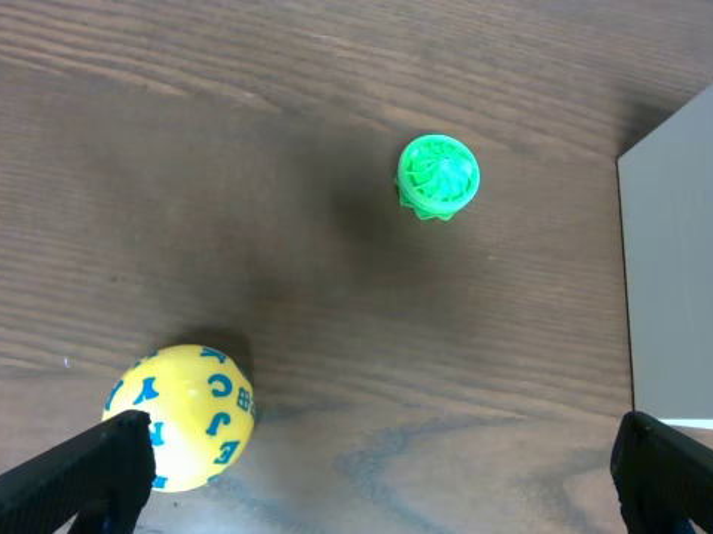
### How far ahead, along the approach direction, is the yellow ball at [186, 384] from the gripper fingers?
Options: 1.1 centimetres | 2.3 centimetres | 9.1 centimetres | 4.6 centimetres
9.1 centimetres

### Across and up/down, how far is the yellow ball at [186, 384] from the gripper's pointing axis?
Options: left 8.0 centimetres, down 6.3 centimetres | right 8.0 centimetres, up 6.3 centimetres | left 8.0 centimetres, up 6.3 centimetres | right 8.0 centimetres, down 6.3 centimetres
left 8.0 centimetres, down 6.3 centimetres

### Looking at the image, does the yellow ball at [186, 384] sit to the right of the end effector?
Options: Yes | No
No

